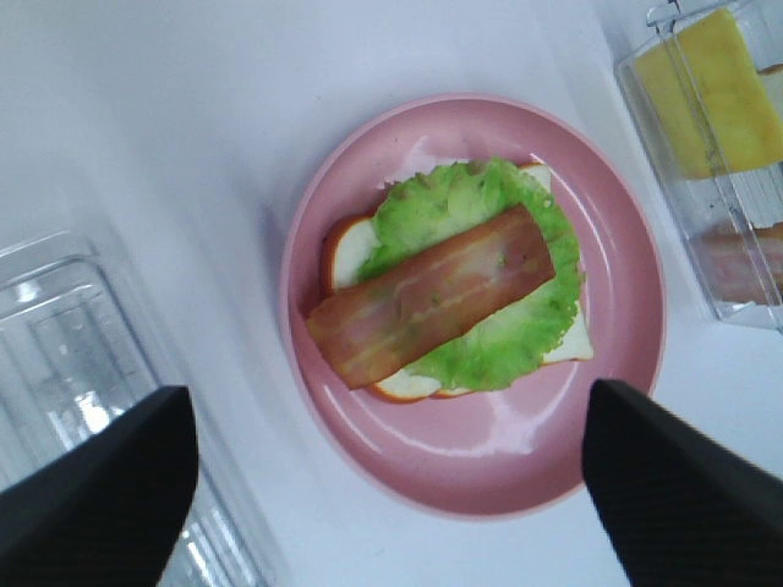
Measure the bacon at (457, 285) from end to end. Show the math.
Physical size ~ 12.3 cm
Opposite edges: (322, 353), (544, 242)
Size in pixels = sqrt((544 - 322)**2 + (353 - 242)**2) = 248 px
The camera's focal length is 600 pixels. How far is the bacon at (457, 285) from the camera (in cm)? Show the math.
Distance from the camera = focal length * physical size / size in pixels = 600 * 12.3 / 248 = 29.8 cm
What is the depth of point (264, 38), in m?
0.298
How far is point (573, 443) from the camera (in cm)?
32.4
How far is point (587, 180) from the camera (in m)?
0.328
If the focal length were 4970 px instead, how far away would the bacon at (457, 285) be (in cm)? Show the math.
Distance from the camera = focal length * physical size / size in pixels = 4970 * 12.3 / 248 = 246.5 cm
